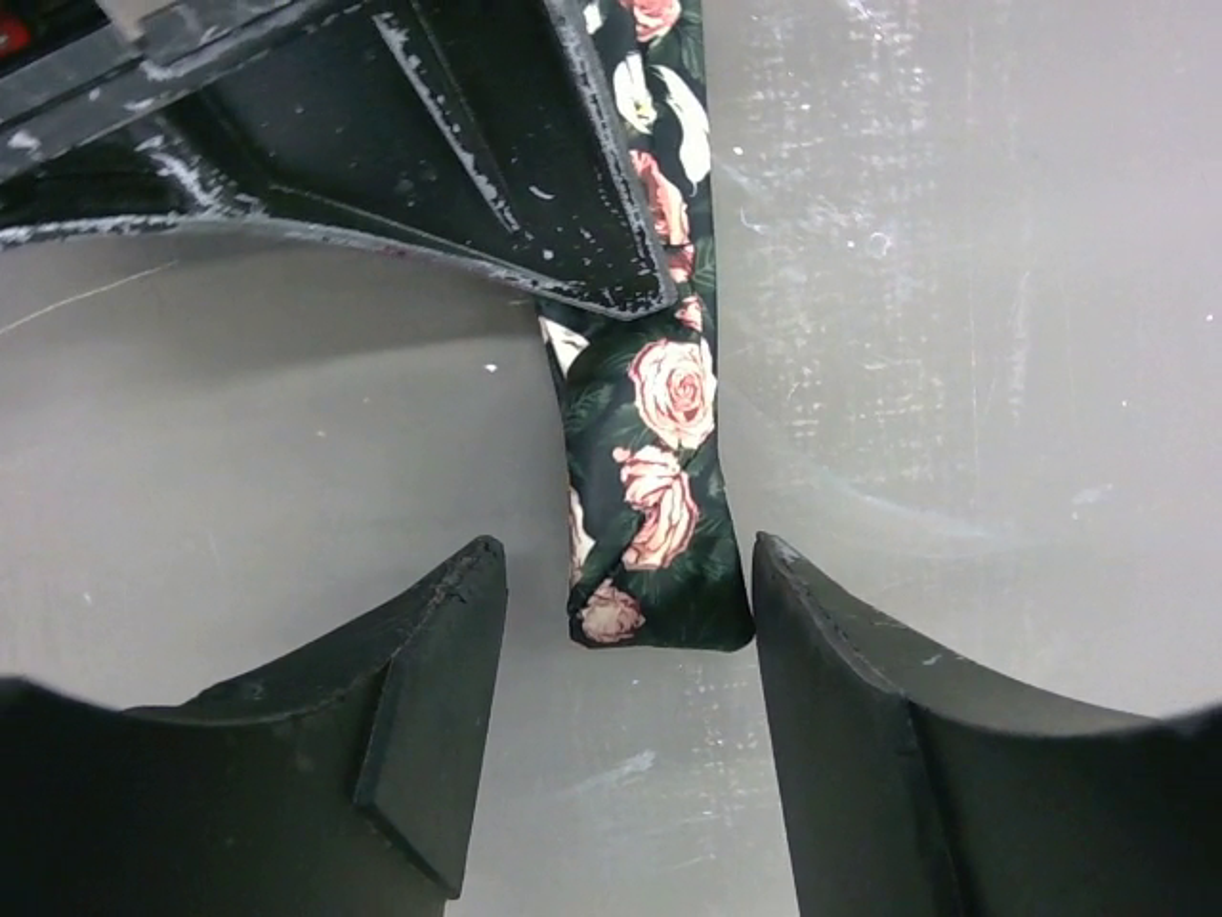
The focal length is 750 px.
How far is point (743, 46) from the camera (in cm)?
15.9
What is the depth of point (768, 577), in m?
0.133
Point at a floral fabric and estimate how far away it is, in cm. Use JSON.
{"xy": [655, 568], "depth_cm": 13.3}
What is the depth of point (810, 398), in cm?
16.9
